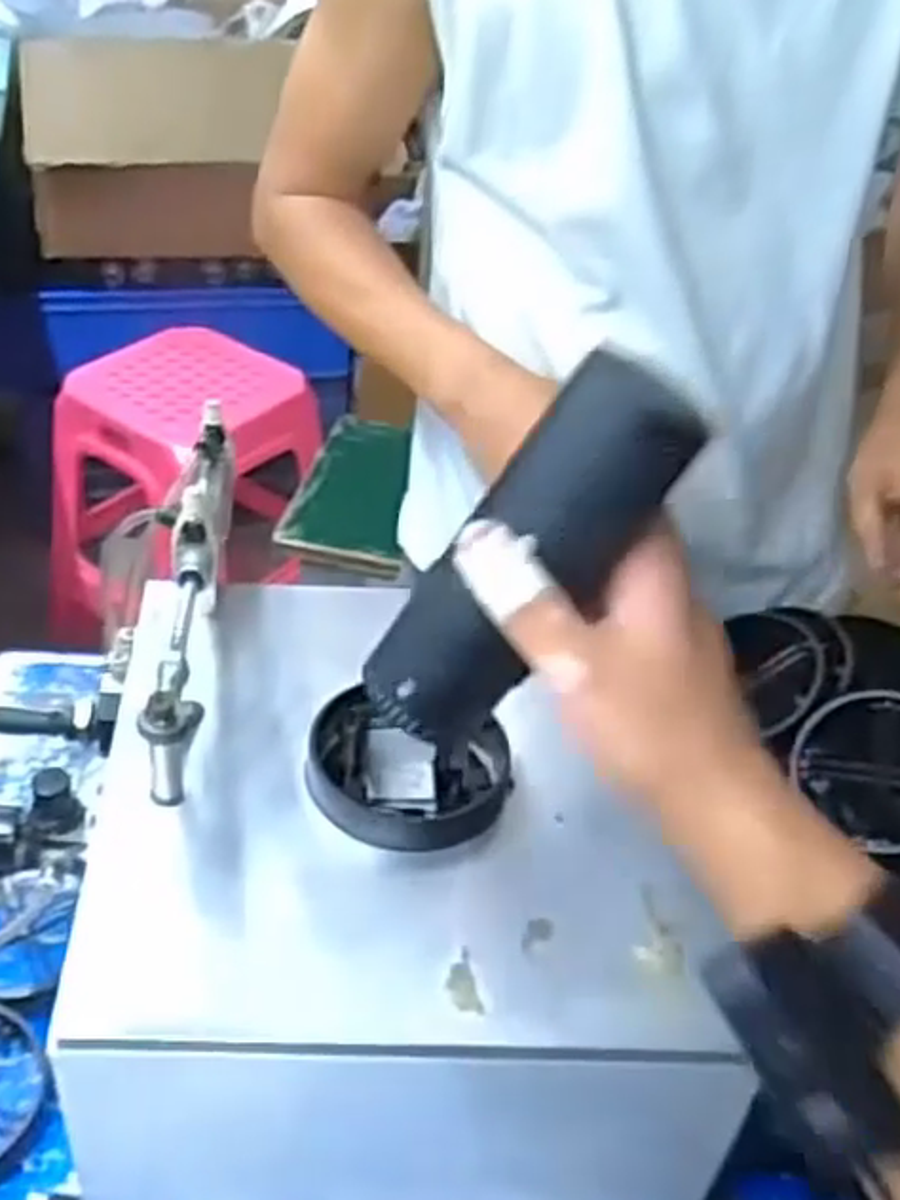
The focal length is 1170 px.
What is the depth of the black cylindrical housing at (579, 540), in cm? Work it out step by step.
Edge pixels: (666, 380), (400, 726)
Actual span ~ 16.7 cm
Apparent span = sqrt((666 - 400)**2 + (726 - 380)**2) = 436 px
Distance = focal length * actual span / apparent span = 1170 * 16.7 / 436 = 44.8 cm
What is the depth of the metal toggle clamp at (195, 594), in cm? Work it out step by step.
Edge pixels: (221, 410), (152, 798)
Actual span ~ 21.4 cm
Apparent span = sqrt((221 - 152)**2 + (798 - 410)**2) = 394 px
Distance = focal length * actual span / apparent span = 1170 * 21.4 / 394 = 63.5 cm
